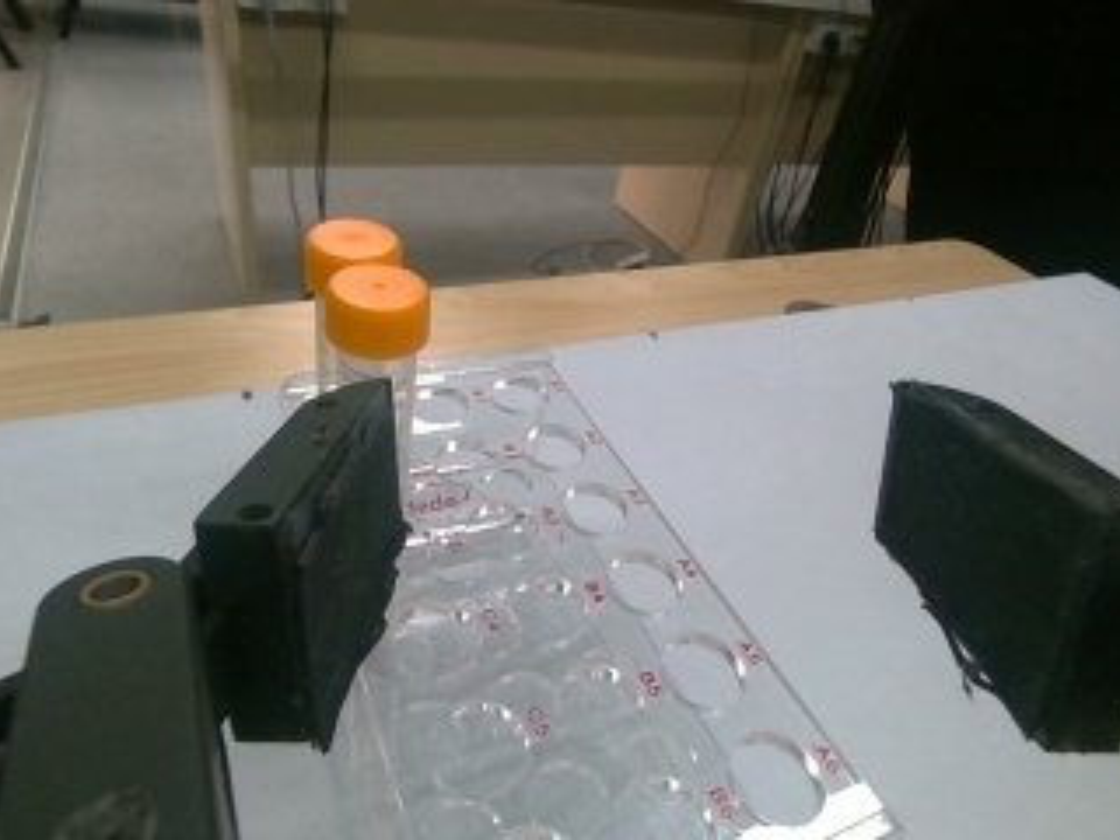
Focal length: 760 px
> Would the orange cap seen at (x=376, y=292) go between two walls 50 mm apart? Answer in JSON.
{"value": true}
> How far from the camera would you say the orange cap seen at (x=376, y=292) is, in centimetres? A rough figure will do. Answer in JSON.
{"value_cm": 15}
